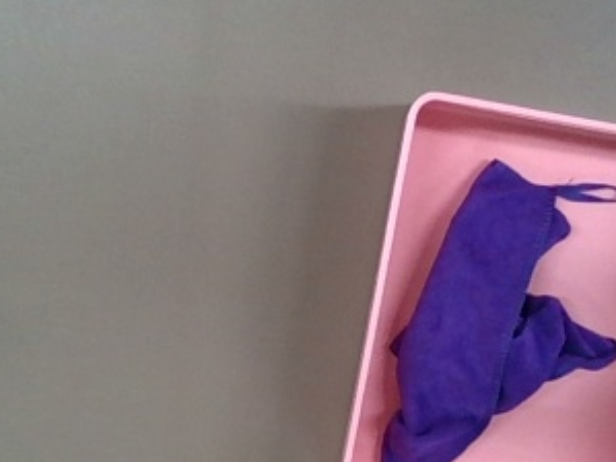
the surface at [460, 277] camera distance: 530 mm.
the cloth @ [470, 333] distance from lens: 531 mm.
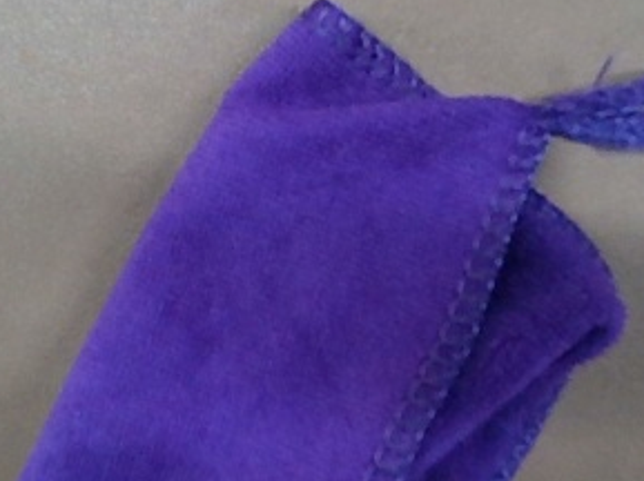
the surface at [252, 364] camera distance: 145 mm.
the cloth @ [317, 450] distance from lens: 139 mm.
